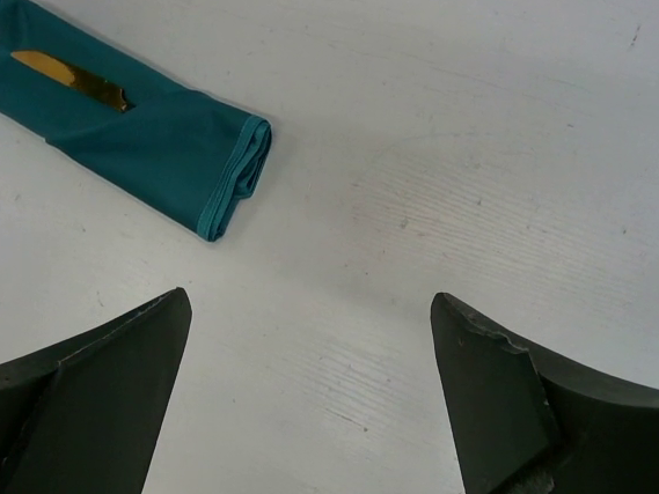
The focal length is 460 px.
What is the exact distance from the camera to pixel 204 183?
29.8cm

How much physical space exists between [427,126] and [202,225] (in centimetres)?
15.8

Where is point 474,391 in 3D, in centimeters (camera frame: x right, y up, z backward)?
(3.5, -3.5, -10.8)

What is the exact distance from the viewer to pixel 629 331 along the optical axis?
0.256 meters

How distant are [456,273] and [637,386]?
0.205 m

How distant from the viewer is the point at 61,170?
0.344 meters

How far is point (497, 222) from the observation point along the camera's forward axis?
0.275 m

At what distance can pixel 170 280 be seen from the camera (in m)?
0.320

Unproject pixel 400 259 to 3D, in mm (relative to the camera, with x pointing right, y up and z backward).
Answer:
(44, -8, -286)

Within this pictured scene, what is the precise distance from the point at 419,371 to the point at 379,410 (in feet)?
0.117

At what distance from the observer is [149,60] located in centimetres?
33.2

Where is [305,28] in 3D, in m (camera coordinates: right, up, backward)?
(-0.017, 0.148, -0.307)

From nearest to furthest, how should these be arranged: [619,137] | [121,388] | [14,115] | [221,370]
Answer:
1. [121,388]
2. [619,137]
3. [221,370]
4. [14,115]

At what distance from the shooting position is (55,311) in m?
0.340

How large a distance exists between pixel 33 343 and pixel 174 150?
0.622 ft

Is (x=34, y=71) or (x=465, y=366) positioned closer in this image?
(x=465, y=366)

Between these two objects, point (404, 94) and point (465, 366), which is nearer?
point (465, 366)

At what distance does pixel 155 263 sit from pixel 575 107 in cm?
29.2

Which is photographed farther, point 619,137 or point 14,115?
point 14,115

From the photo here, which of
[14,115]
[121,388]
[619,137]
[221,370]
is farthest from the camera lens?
[14,115]

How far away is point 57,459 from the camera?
0.254 ft

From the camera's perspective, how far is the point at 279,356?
30.0cm

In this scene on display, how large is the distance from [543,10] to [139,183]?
282mm
